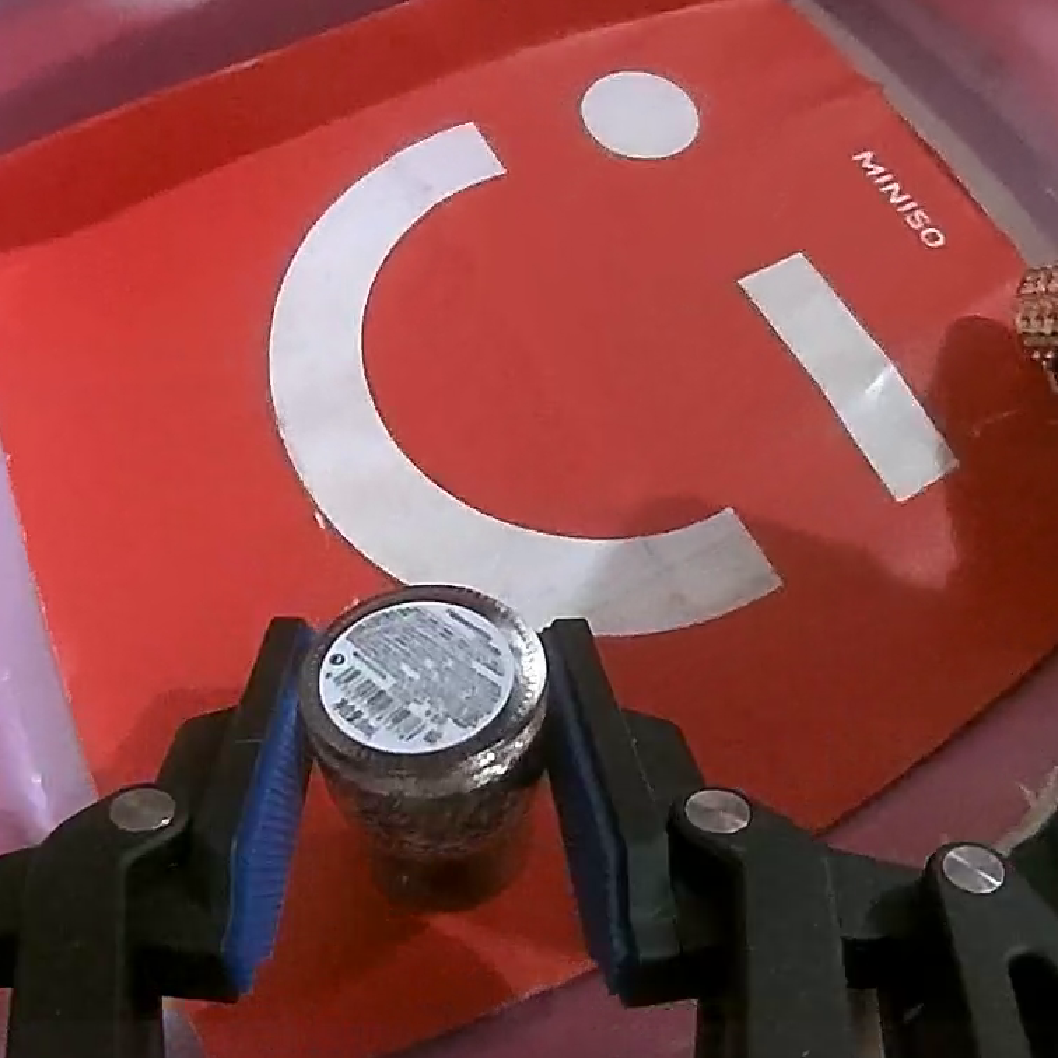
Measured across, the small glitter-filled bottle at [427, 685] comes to 26 mm.
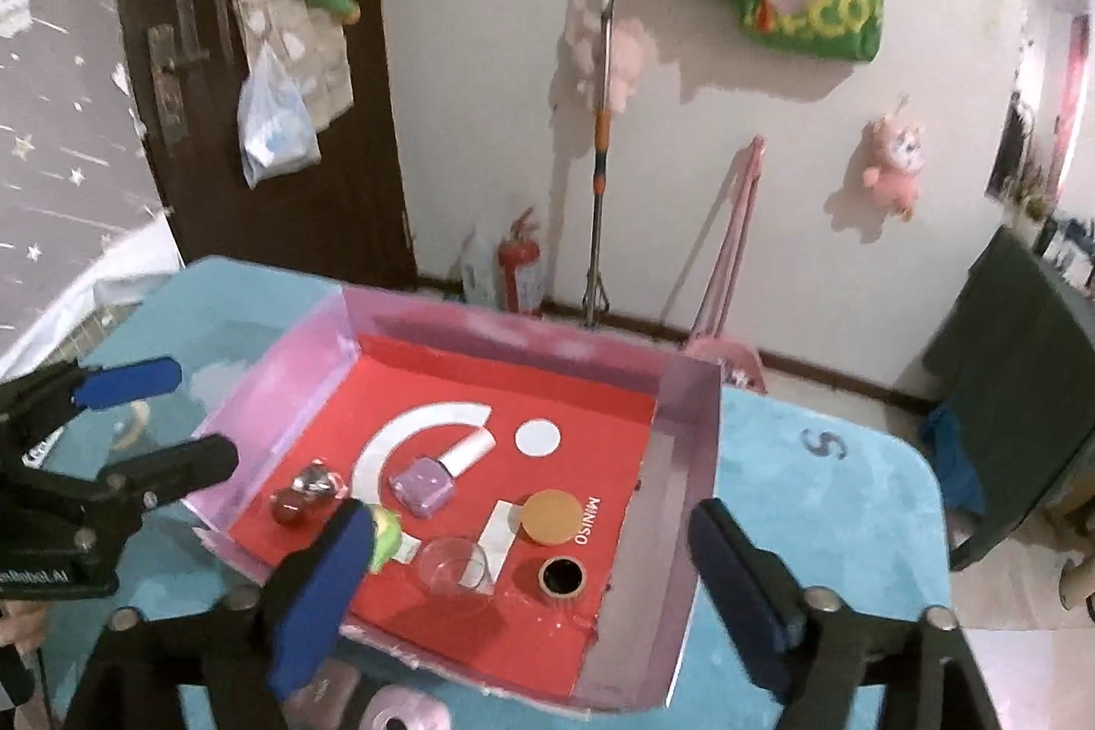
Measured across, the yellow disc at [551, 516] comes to 37 mm.
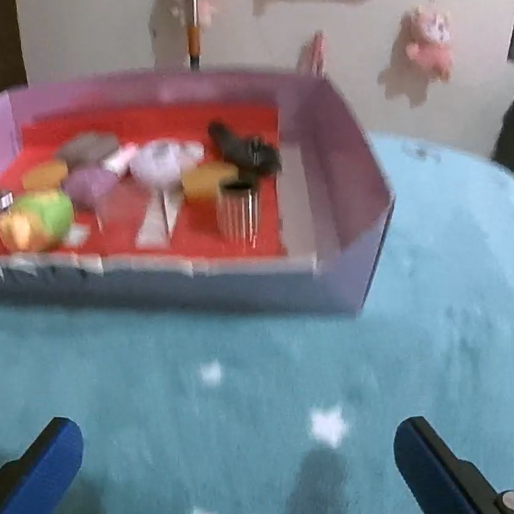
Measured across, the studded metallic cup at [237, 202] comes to 23 mm.
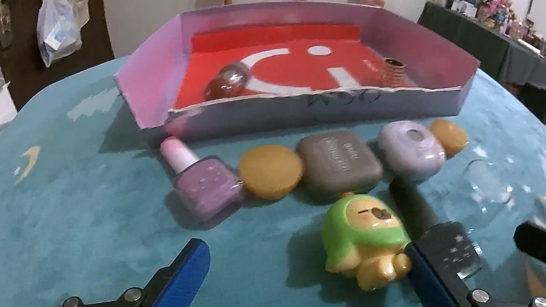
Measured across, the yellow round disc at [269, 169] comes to 38 mm.
